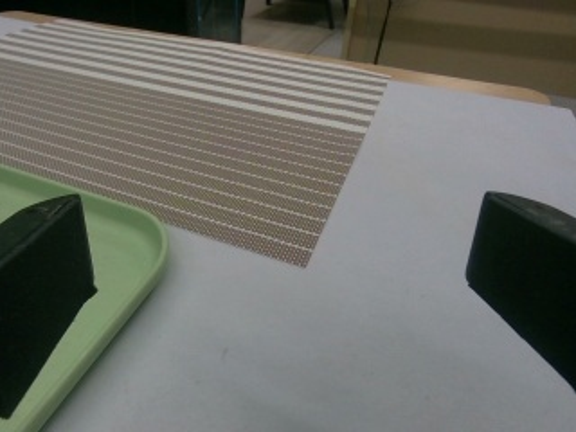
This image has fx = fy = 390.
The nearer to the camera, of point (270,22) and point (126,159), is point (126,159).
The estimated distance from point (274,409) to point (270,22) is 348.9 cm.
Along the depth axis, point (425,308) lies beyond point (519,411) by 3.3 cm.
